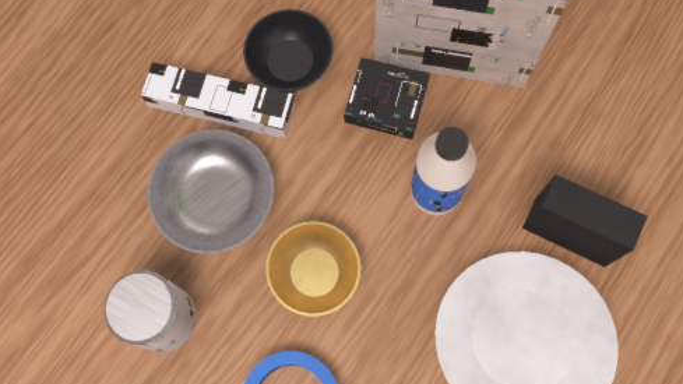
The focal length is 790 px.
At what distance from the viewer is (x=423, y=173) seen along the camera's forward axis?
79.7cm

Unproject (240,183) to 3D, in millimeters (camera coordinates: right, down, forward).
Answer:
(-118, -10, 923)

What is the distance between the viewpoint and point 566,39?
96.5cm

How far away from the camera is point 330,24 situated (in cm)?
97.8

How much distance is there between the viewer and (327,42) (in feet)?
3.091

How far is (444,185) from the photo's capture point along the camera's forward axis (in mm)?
793

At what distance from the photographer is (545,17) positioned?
78.3cm

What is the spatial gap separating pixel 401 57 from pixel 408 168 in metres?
0.130

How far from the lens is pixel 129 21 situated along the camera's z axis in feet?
3.237

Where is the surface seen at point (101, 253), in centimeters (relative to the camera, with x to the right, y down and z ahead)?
(-27.9, 7.1, 91.0)

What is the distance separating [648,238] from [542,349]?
0.565 ft

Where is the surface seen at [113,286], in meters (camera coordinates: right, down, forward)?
(-0.228, 0.095, 0.789)

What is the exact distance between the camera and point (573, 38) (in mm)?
965

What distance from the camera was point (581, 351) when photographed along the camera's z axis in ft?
2.838
